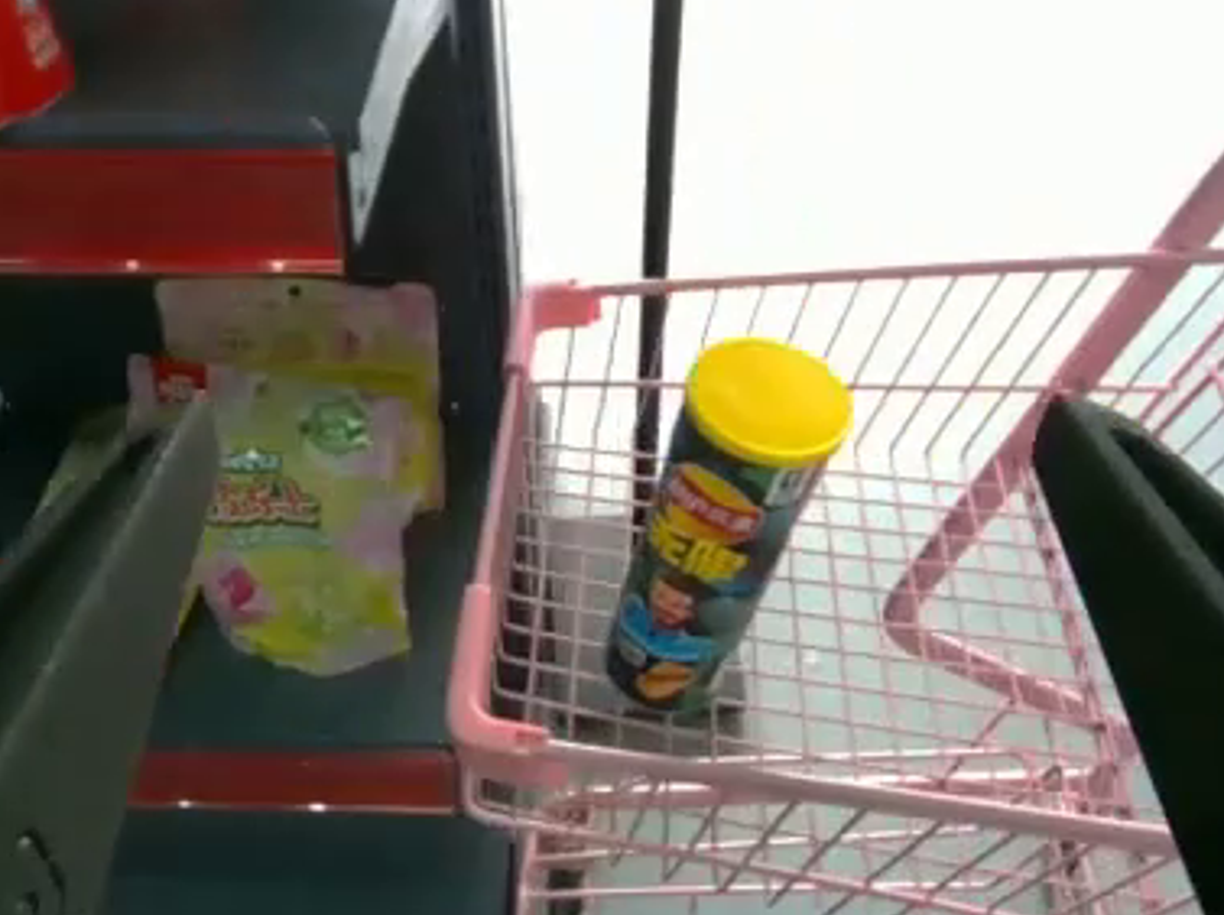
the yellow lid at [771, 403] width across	6.6 cm
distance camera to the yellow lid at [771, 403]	43.4 cm
